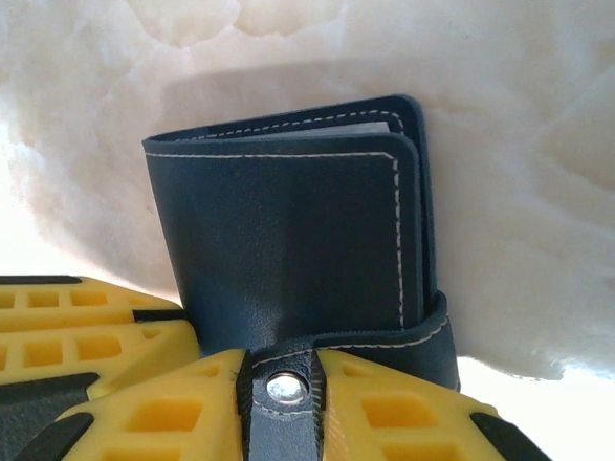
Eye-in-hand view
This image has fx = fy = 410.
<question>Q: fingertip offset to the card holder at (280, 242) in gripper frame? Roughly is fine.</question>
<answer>left: 0 cm / up: 3 cm / forward: 1 cm</answer>
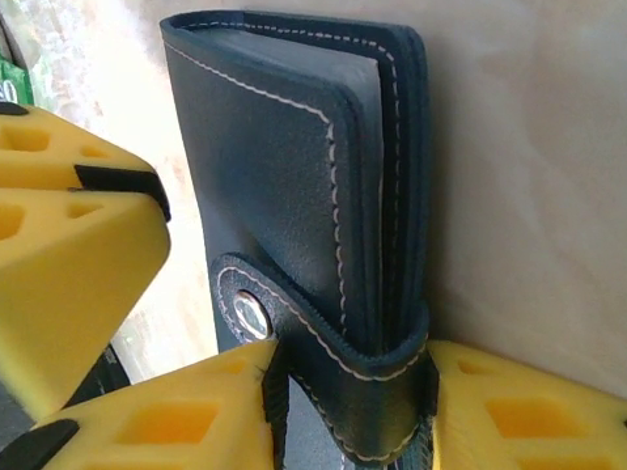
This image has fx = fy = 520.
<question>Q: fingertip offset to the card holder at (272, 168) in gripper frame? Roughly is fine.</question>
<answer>left: 1 cm / up: 4 cm / forward: 1 cm</answer>
